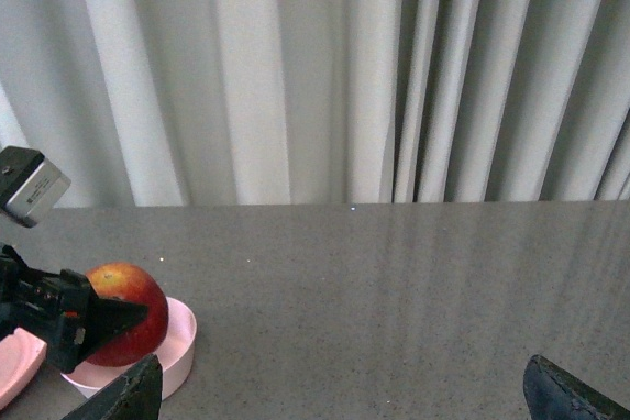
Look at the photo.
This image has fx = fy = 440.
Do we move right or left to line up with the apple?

Left

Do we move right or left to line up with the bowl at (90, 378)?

Left

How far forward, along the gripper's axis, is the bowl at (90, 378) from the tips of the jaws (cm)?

20.7 centimeters

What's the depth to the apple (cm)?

35.8 centimeters

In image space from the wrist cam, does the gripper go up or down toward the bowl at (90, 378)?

Down

